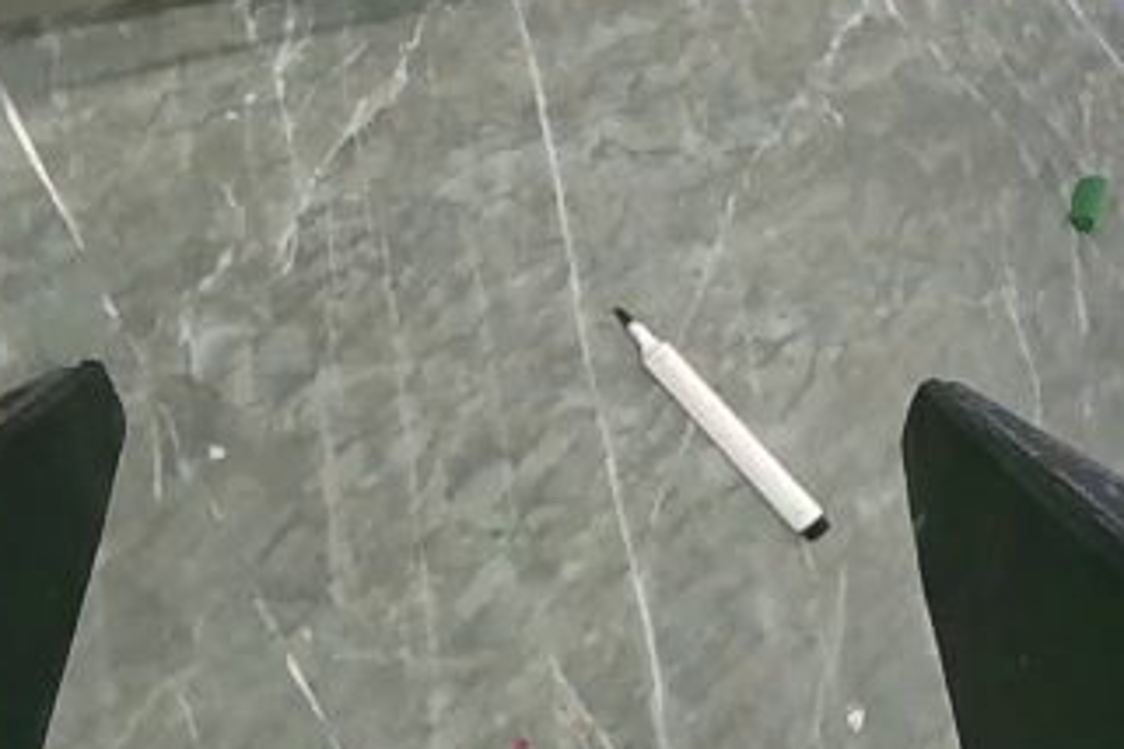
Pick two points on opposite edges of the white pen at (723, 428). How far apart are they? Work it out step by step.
Actual span ≈ 11.1 cm
Opposite edges: (618, 314), (822, 535)
Apparent span = √((822 - 618)² + (535 - 314)²) = 301 px
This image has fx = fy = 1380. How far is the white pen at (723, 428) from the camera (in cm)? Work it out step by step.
Distance = focal length · actual span / apparent span = 1380 · 11.1 / 301 = 50.9 cm
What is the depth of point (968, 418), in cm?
12.8
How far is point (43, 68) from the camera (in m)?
0.45
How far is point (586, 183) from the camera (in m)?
0.53
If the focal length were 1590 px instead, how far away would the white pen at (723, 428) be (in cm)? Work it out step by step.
Distance = focal length · actual span / apparent span = 1590 · 11.1 / 301 = 58.6 cm
